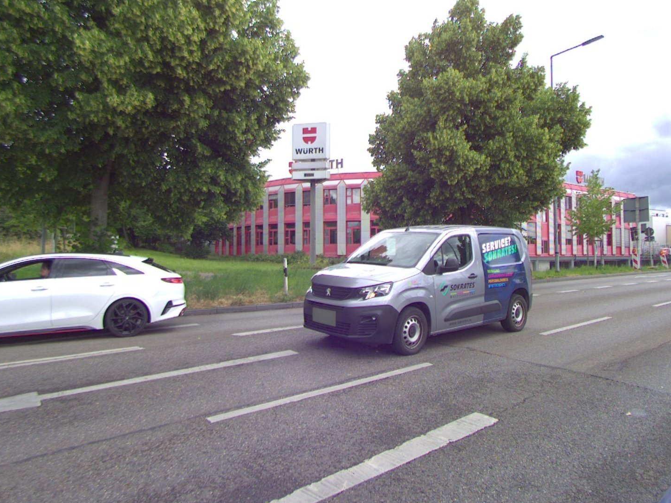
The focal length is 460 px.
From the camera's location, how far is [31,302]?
283 inches

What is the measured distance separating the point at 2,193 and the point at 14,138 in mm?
2644

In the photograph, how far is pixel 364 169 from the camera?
40201mm

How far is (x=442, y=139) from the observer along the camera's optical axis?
1613 cm

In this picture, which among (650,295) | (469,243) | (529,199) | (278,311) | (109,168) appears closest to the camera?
(469,243)

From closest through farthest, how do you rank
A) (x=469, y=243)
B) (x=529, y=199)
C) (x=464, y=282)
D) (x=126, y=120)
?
(x=464, y=282) → (x=469, y=243) → (x=126, y=120) → (x=529, y=199)

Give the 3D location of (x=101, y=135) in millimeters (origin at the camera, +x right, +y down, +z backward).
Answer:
(-5744, -2749, -11227)

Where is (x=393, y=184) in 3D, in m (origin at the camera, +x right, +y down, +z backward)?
(2.42, -2.70, -19.28)

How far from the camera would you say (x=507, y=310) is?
7.80 metres

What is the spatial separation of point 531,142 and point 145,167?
13458 mm

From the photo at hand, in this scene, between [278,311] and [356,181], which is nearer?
[278,311]

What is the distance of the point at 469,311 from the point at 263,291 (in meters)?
7.55

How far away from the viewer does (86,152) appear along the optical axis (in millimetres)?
11078

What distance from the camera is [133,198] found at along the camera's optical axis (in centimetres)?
1315

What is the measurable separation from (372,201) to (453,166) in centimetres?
497

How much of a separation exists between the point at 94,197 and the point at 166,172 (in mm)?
2252

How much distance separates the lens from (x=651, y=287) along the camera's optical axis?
645 inches

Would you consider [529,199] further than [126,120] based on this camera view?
Yes

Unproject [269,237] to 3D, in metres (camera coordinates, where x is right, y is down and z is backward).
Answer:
(-6.32, -1.33, -44.44)

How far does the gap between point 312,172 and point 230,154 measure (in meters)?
14.2

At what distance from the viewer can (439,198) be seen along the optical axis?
17744 mm

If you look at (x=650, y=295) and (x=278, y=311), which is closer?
(x=278, y=311)

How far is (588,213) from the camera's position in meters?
29.0
